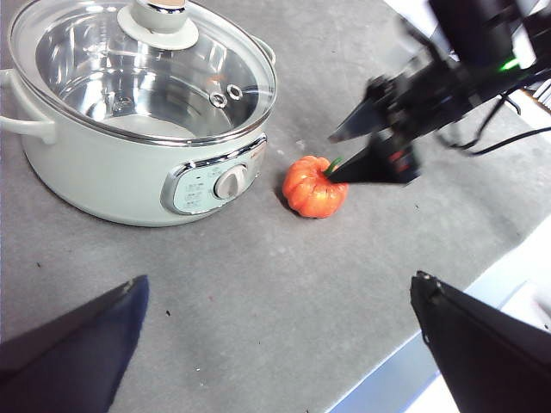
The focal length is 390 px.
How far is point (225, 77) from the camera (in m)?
0.450
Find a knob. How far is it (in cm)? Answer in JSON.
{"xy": [230, 185], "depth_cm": 39.1}
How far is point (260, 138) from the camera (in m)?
0.390
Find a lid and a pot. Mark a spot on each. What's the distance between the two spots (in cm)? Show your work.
Lid: at (169, 102), depth ≈ 48.9 cm
Pot: at (140, 81), depth ≈ 46.4 cm
Gap in the image plane ≈ 3.2 cm
Depth gap = 48.9 - 46.4 = 2.5 cm
Distance = sqrt(gap in the image plane^2 + depth gap^2) = sqrt(3.2^2 + 2.5^2) = 4.1 cm
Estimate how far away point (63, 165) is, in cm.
35.2
